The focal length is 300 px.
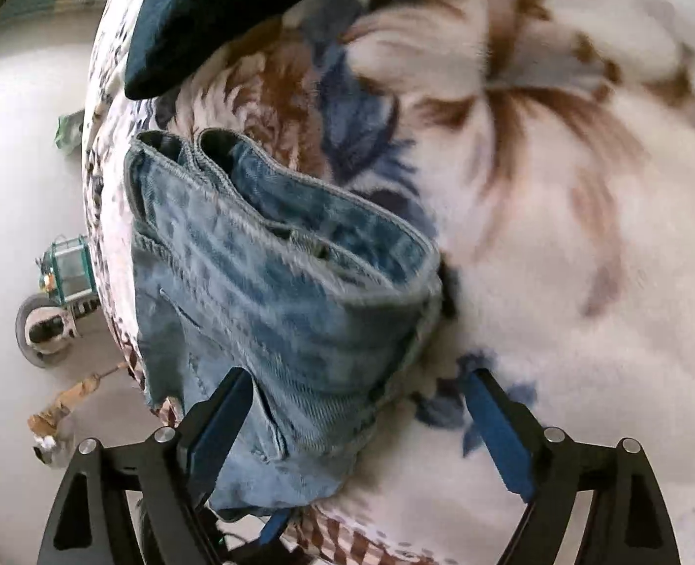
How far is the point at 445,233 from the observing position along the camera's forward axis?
116mm

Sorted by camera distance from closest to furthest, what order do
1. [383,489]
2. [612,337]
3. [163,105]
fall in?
1. [612,337]
2. [383,489]
3. [163,105]

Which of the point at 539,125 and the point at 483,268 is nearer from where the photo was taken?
the point at 539,125

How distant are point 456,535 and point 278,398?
175 mm

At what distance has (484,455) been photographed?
0.127 meters

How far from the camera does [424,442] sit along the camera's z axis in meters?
0.148

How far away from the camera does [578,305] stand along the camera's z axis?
0.291 ft

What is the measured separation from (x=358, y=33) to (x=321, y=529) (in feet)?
1.410

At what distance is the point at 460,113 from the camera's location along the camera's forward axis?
9.8 cm

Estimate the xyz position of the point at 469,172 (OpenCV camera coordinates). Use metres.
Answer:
(0.046, -0.042, 0.104)

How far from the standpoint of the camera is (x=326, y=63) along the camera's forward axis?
12.4cm

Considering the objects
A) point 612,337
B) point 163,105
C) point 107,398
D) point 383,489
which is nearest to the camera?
point 612,337

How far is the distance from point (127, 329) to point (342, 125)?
58.9cm

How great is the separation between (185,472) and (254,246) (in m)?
0.069

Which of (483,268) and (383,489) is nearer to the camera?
(483,268)

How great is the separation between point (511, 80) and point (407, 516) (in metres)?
0.267

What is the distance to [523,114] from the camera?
0.276 ft

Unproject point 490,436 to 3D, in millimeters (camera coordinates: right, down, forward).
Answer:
(48, 52, 84)

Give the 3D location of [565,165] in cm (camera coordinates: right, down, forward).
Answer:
(7.7, -4.2, 8.1)

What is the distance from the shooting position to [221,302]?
0.359ft

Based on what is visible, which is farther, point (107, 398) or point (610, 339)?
point (107, 398)

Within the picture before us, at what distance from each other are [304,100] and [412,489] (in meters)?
0.244

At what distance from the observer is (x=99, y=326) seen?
1518 millimetres
